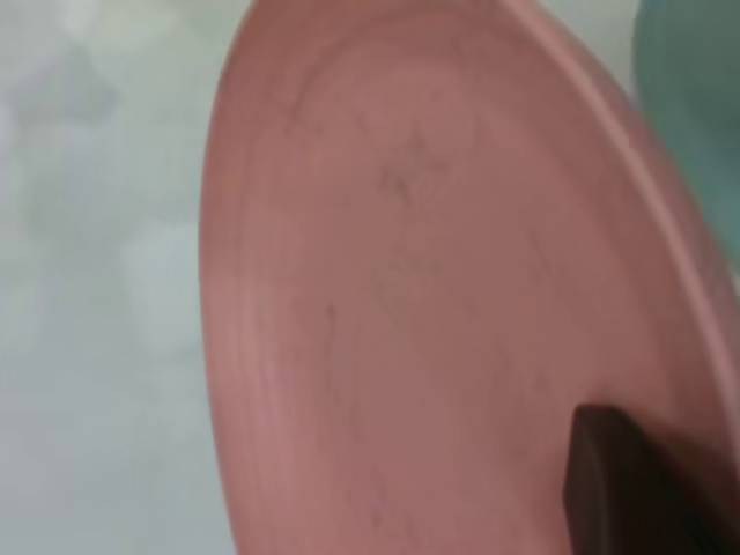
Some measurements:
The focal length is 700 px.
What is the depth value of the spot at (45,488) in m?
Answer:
approx. 0.340 meters
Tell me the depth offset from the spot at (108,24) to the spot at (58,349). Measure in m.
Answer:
approx. -0.056 meters
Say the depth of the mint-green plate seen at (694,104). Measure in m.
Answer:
approx. 0.243 meters
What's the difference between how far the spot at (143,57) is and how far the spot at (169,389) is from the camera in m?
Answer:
approx. 0.064 meters
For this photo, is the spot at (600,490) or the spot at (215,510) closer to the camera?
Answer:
the spot at (600,490)
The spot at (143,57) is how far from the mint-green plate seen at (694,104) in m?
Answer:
approx. 0.296 meters
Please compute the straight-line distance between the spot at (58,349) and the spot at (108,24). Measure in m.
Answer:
approx. 0.195 meters
